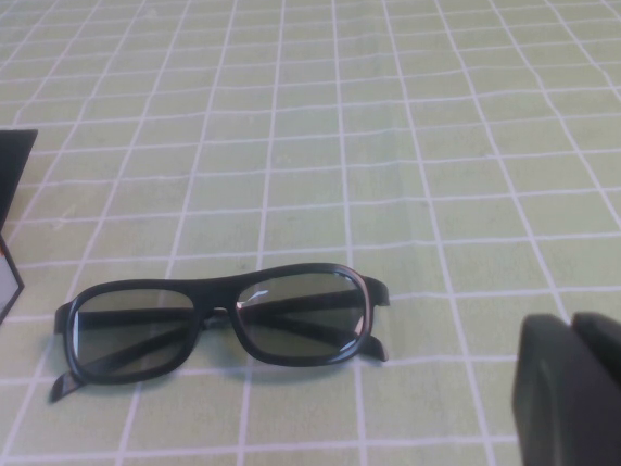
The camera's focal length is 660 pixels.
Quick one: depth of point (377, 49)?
Approximately 56.2 centimetres
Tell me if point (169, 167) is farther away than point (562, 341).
Yes
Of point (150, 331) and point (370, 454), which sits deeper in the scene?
Point (150, 331)
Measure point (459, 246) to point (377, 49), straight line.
Approximately 26.5 centimetres
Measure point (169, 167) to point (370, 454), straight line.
Approximately 25.4 centimetres
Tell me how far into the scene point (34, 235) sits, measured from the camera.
Approximately 39.7 centimetres
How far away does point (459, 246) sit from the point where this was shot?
Approximately 35.4 centimetres
